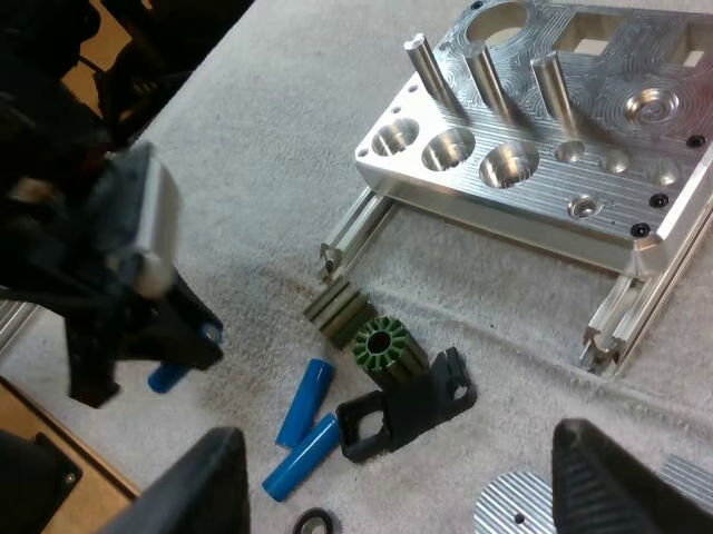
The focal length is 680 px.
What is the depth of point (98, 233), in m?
0.346
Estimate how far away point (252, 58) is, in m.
0.796
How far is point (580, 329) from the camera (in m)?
0.430
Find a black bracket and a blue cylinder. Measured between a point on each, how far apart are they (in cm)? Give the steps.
Black bracket: at (429, 401), depth ≈ 43.4 cm
Blue cylinder: at (320, 442), depth ≈ 45.1 cm
Gap across the image ≈ 7.7 cm
Depth gap = 45.1 - 43.4 = 1.7 cm
Distance = √(gap across the image² + depth gap²) = √(7.7² + 1.7²) = 7.9 cm
